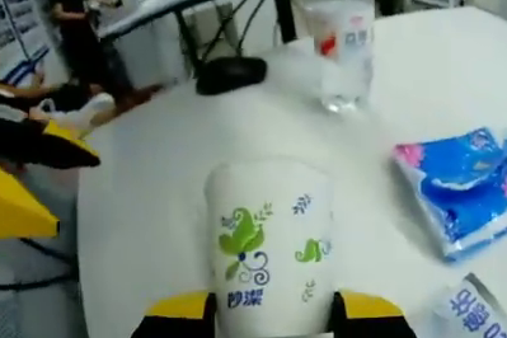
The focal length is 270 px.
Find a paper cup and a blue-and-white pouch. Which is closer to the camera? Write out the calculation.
Paper cup: pixel (268, 205), depth ≈ 11.2 cm
Blue-and-white pouch: pixel (474, 183), depth ≈ 15.3 cm
Compare the depths: 11.2 < 15.3
Closer to the camera: paper cup
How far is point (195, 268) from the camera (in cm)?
17.9
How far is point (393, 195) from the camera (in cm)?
19.2
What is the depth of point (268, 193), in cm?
11.5
